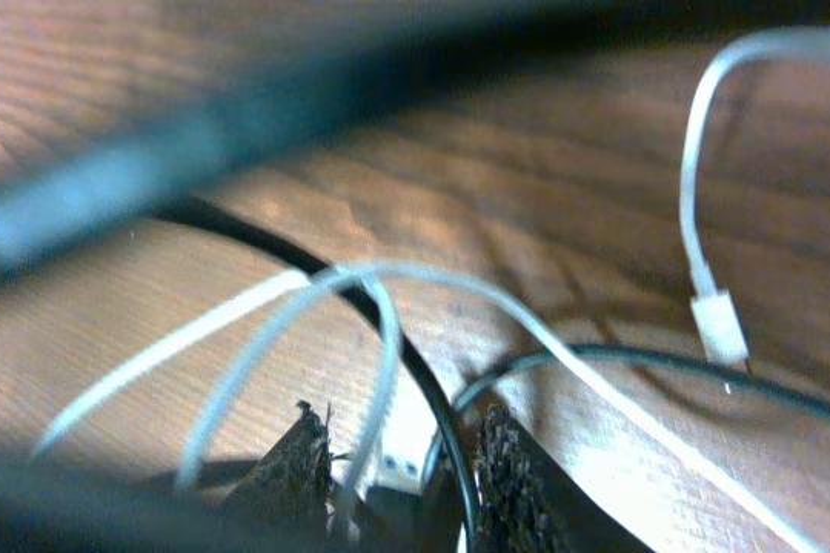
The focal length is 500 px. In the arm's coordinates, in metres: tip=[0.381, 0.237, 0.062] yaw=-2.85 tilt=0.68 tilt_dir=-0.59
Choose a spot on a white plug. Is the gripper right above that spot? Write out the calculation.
White plug: at (713, 312)
Going straight down, the gripper lands at: (495, 401)
Gap right in the picture ≈ 0.060 m
Gap up in the picture ≈ 0.028 m
Picture right, in the arm's axes = (cos(yaw), sin(yaw)) = (cos(-2.85), sin(-2.85)) = (-0.958, -0.287)
Picture up, in the arm's axes = (-sin(yaw), cos(yaw)) = (0.287, -0.958)
Move = gap right * picture right + gap up * picture up = 0.060 * (-0.958, -0.287) + 0.028 * (0.287, -0.958) = (-0.049, -0.044) m
Target = tip + move = (0.381, 0.237) + (-0.049, -0.044) = (0.332, 0.193) m
Length of the move = sqrt((-0.049)^2 + (-0.044)^2) = 0.066 m
Lined up (within 0.02 m)? 0.066 >= 0.02, so no
